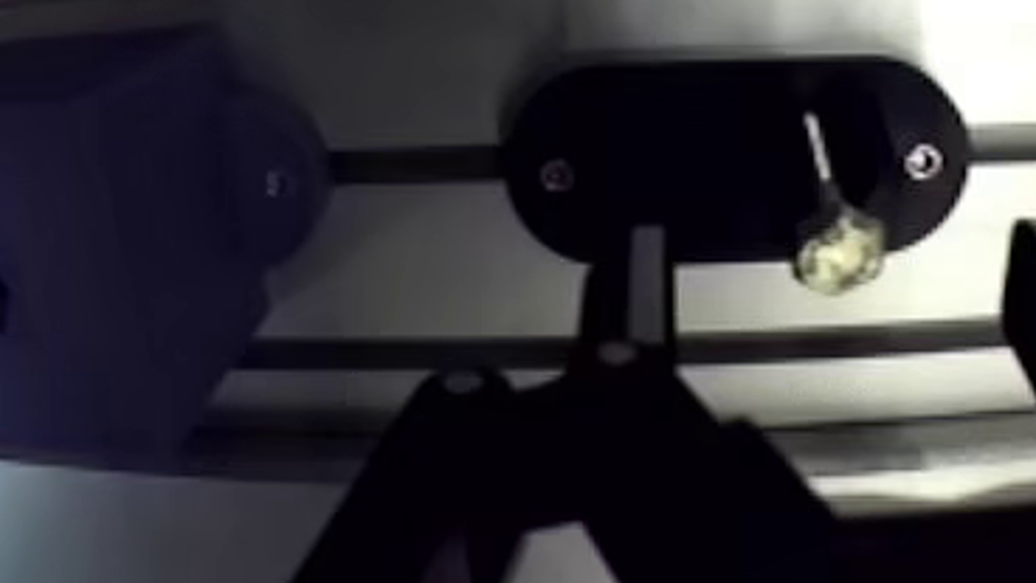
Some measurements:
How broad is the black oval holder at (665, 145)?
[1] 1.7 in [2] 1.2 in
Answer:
1
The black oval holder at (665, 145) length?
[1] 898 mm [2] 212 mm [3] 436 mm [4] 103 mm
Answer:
4
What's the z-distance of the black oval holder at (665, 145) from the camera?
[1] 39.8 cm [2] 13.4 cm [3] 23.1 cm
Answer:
3
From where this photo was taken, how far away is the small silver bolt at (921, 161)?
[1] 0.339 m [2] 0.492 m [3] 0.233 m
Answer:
3
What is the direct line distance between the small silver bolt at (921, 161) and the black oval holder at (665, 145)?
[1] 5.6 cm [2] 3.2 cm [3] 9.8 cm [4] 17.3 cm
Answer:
1
